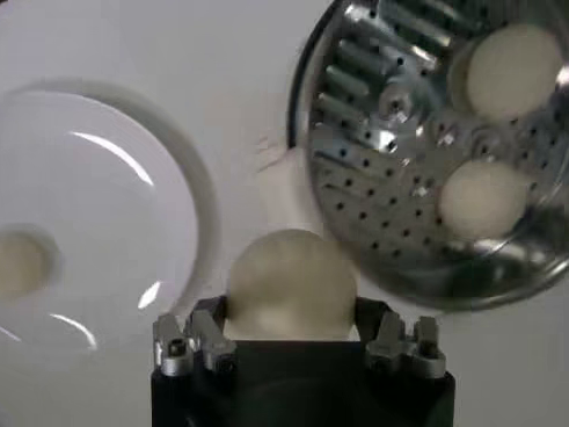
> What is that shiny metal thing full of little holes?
It looks like a round metal steamer tray or rack.
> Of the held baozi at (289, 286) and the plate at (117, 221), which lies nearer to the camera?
The held baozi.
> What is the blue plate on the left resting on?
The plate is white, on a white surface.
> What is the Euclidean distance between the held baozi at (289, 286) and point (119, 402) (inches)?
About 17.6 inches.
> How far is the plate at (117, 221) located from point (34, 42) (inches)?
About 8.6 inches.
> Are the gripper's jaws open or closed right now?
Closed around a pale, round item.
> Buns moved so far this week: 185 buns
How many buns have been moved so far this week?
So far this week, 185 buns have been moved.
